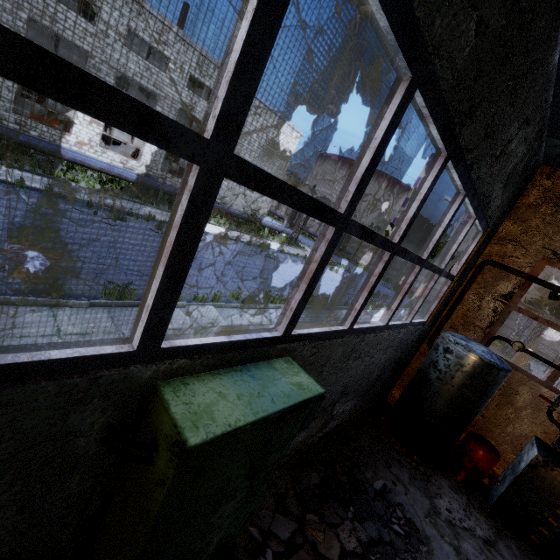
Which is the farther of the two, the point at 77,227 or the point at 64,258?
the point at 77,227

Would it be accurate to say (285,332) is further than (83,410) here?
Yes

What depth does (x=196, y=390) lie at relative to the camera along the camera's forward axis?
1811 millimetres

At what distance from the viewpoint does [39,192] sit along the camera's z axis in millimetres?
11664

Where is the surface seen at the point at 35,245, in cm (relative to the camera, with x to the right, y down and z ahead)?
(-671, -95, 769)

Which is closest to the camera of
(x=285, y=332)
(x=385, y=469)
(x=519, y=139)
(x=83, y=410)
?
(x=83, y=410)

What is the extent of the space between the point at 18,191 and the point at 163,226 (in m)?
5.33

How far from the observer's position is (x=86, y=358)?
4.64 ft

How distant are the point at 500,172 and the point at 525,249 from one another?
2965mm

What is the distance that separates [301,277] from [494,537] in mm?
6586

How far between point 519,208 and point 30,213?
14217 millimetres

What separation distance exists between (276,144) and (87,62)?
1673 centimetres

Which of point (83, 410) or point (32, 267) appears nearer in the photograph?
point (83, 410)

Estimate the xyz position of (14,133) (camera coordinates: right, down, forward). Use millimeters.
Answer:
(-13345, -7365, 14070)

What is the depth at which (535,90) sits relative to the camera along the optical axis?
368 cm

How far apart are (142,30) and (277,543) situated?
26494 mm

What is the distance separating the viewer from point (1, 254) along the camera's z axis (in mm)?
6668

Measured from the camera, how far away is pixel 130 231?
39.6 ft

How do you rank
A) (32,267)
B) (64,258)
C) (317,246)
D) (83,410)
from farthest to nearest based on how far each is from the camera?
(64,258), (32,267), (317,246), (83,410)

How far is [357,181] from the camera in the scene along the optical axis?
2.20 m

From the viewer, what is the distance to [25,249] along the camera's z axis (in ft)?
23.9

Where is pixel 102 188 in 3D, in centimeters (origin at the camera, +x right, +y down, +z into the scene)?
(-1032, -533, 1631)

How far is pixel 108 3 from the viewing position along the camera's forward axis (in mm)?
16969
